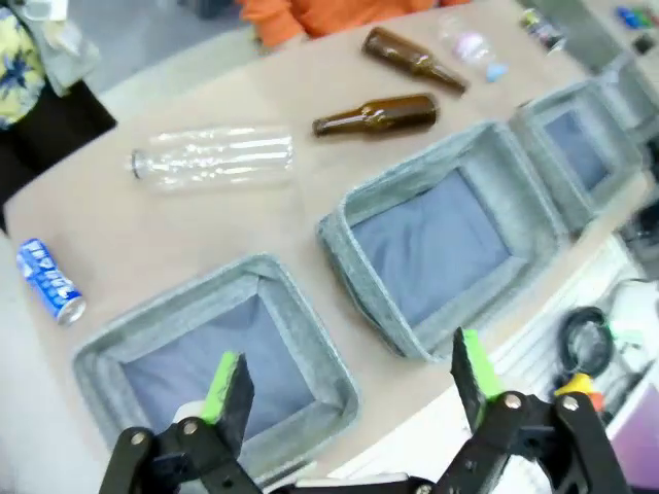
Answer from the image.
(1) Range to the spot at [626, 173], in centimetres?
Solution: 59.5 centimetres.
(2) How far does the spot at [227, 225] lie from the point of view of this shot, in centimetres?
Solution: 48.9 centimetres.
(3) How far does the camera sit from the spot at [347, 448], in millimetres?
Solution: 434 millimetres.
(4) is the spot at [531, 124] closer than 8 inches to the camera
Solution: No.
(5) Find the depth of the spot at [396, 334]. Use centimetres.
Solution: 41.3 centimetres.
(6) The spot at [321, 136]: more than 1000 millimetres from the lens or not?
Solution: No.
